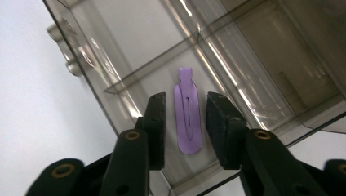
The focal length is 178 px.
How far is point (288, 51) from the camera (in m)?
0.112
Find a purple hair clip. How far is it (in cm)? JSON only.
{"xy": [188, 117], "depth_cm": 9.4}
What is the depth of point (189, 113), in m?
0.094
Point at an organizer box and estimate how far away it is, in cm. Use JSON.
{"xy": [122, 57], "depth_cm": 11.9}
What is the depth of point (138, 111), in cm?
11.6
